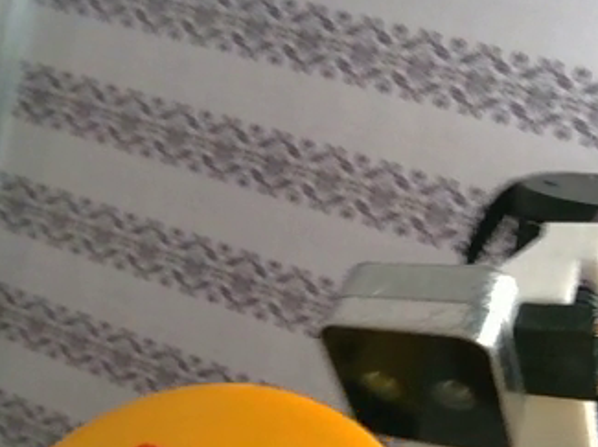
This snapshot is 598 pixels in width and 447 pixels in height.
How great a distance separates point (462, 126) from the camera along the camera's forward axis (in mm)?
724

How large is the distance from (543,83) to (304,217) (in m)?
0.27

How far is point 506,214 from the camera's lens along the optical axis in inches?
9.71

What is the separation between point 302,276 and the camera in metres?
0.78

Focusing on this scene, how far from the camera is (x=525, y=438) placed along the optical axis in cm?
17.7

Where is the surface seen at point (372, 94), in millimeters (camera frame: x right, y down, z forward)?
(74, -130, 744)

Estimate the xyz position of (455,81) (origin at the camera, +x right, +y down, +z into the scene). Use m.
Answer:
(0.153, -0.138, 0.723)

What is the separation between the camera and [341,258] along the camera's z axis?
76.3 cm

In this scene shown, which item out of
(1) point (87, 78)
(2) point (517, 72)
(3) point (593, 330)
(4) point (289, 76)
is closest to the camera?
(3) point (593, 330)

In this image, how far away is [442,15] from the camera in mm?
722

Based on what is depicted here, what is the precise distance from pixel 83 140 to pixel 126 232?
4.62 inches

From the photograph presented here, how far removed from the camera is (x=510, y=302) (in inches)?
6.20

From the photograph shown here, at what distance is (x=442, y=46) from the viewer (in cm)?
72.4

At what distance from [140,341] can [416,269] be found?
2.312 feet

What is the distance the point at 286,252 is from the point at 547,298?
0.62 meters

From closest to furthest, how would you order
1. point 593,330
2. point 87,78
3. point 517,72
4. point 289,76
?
point 593,330 → point 517,72 → point 289,76 → point 87,78

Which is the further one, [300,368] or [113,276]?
[113,276]

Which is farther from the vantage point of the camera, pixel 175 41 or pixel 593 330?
pixel 175 41

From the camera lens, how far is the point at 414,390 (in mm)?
168

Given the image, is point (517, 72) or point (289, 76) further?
point (289, 76)

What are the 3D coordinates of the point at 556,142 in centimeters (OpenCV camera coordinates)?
(24.5, -7.7, 70.4)

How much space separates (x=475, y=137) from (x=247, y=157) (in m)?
0.24

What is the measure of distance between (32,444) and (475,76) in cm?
67.5
